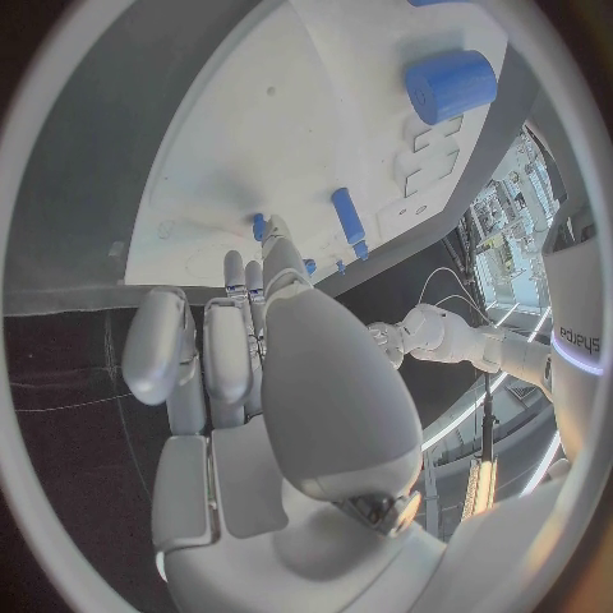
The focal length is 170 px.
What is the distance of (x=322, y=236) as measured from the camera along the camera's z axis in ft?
0.763

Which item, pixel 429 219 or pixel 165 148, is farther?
pixel 429 219

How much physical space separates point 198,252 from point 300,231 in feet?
0.390

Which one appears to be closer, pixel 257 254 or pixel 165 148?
pixel 165 148

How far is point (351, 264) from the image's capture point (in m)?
0.431

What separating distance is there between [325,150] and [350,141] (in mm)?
21

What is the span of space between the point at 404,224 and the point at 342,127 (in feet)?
0.837

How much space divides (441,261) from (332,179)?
2.516 feet

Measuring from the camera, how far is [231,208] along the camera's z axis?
0.430 ft

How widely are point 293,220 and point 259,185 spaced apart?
6.1cm

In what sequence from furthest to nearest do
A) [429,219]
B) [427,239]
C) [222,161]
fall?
[427,239] > [429,219] > [222,161]

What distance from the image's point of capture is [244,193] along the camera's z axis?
0.122 m

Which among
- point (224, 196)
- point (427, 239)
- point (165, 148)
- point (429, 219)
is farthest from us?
point (427, 239)

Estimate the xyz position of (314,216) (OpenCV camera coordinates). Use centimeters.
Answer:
(1.7, -8.1, 18.5)

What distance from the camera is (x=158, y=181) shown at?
0.260 ft

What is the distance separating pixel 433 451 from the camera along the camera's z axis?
167.4 centimetres

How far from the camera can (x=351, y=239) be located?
0.137 meters

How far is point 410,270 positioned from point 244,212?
2.478ft

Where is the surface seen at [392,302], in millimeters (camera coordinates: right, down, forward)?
(410, -15, 703)

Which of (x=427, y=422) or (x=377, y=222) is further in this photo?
(x=427, y=422)

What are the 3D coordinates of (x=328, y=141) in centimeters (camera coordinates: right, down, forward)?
(2.1, -9.5, 10.3)

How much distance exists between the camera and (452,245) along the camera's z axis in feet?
1.946

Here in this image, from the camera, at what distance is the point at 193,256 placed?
16.3cm
